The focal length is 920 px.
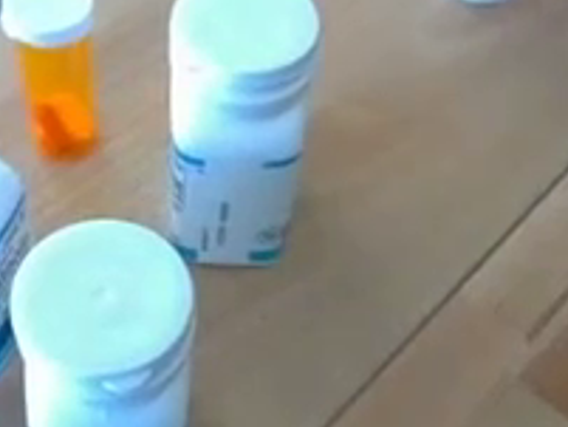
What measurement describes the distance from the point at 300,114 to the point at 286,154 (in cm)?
1.2

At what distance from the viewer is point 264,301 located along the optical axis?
0.30 metres

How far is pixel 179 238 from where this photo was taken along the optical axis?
29.5 cm

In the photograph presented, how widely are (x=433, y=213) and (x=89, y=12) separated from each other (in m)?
0.13

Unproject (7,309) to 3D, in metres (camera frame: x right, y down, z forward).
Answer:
(-0.078, 0.027, 0.254)

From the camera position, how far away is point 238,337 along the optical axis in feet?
0.94

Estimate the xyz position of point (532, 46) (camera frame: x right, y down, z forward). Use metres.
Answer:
(0.097, -0.065, 0.378)

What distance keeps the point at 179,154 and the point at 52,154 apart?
0.08 meters

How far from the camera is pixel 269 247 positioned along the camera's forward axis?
296 millimetres

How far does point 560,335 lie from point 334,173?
206mm

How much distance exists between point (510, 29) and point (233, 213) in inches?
6.53

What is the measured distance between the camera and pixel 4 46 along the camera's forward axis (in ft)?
1.15

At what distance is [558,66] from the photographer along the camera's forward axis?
37.3 cm

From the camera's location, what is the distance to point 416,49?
14.56 inches

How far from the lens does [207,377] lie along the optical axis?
278 millimetres

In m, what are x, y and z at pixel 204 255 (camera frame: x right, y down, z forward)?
(-0.026, 0.014, 0.294)

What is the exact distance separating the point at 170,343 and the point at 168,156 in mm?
141

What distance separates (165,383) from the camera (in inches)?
7.86
